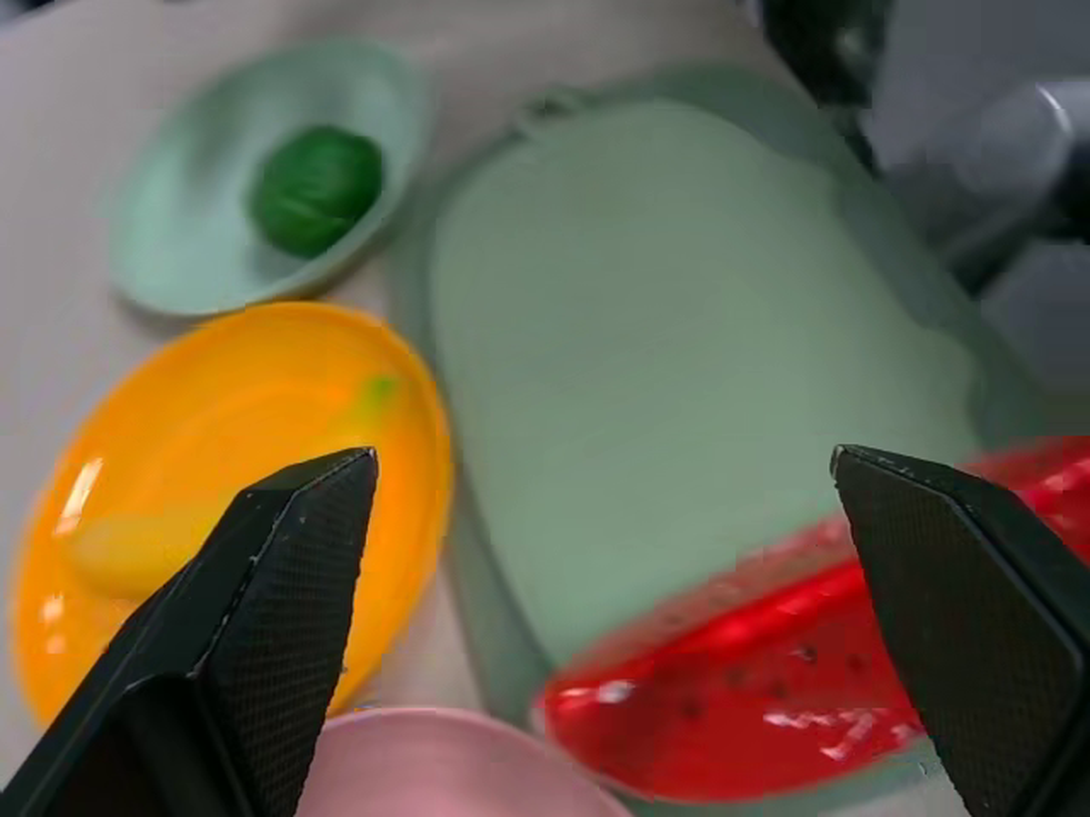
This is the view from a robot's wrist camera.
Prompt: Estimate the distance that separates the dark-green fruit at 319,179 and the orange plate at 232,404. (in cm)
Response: about 11.2 centimeters

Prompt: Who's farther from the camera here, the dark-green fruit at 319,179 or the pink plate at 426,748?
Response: the dark-green fruit

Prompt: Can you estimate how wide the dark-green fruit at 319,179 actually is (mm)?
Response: about 68 millimeters

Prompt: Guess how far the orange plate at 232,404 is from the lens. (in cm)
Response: about 30.7 centimeters

